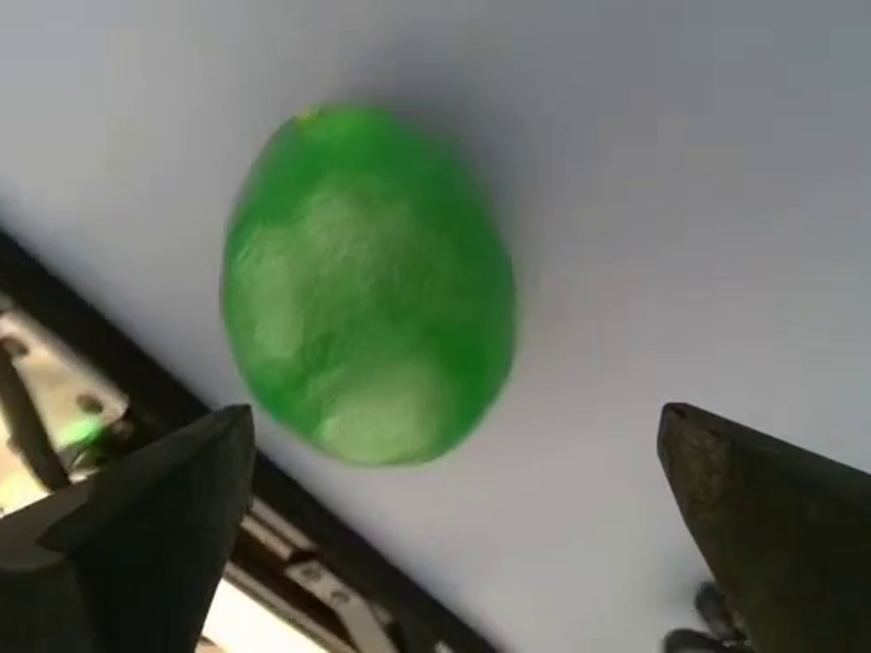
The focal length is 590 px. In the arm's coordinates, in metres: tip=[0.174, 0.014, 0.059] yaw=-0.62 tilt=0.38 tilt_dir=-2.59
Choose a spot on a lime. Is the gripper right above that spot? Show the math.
Lime: pixel (367, 282)
Spot straight below the gripper: (461, 374)
Error right in the picture ≈ -0.019 m
Error up in the picture ≈ 0.021 m
Picture right, in the arm's axes = (cos(yaw), sin(yaw)) = (cos(-0.62), sin(-0.62)) = (0.814, -0.581)
Picture up, in the arm's axes = (-sin(yaw), cos(yaw)) = (0.581, 0.814)
Move = error right · picture right + error up · picture up = -0.019 · (0.814, -0.581) + 0.021 · (0.581, 0.814) = (-0.003, 0.028) m
Goal = tip + move = (0.174, 0.014) + (-0.003, 0.028) = (0.171, 0.042) m
Distance to move = √((-0.003)² + 0.028²) = 0.028 m
Lined up (within 0.02 m)? 0.028 ≥ 0.02, so no
